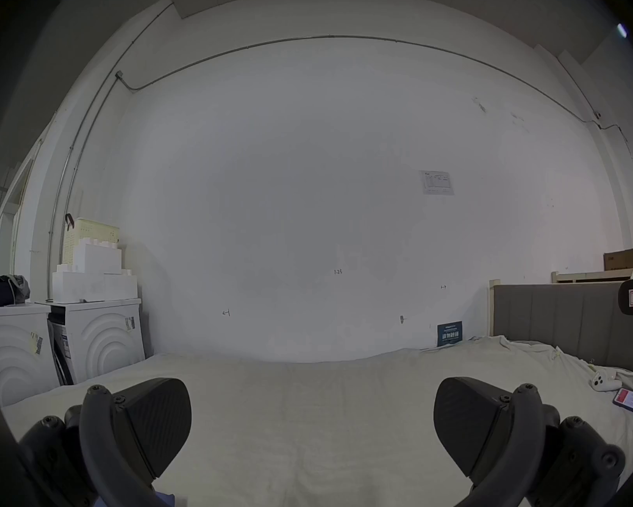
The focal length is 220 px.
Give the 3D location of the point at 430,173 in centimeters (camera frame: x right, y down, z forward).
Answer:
(72.0, -51.5, 123.7)

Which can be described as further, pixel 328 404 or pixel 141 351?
pixel 141 351

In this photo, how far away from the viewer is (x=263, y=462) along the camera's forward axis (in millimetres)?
329

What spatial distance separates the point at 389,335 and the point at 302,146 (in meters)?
1.231

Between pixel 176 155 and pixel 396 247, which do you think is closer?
pixel 396 247

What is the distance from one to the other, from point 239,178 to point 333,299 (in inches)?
36.07

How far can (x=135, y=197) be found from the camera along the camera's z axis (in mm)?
1318

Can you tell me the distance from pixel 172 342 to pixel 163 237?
699 millimetres

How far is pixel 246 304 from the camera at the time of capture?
3.856 feet

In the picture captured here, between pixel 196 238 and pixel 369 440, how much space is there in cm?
133.5

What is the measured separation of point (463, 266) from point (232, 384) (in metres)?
1.374

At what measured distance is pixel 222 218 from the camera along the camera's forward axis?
1.248m

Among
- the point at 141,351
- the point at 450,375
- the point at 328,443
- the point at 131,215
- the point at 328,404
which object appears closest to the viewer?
the point at 328,443

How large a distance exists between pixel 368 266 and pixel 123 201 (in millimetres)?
1918

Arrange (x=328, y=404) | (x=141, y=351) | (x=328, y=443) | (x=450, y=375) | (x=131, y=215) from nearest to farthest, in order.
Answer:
(x=328, y=443) → (x=328, y=404) → (x=450, y=375) → (x=141, y=351) → (x=131, y=215)

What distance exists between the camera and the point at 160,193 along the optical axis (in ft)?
4.274

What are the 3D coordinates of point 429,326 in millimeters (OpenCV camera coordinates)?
(648, 409, 1113)

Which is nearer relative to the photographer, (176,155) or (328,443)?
(328,443)

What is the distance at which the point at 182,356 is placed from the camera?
1035mm

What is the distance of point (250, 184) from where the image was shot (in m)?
1.267

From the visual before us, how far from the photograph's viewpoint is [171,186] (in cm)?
130.2

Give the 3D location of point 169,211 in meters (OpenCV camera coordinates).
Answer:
(-0.997, -0.305, 1.280)

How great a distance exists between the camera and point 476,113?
130.4 centimetres
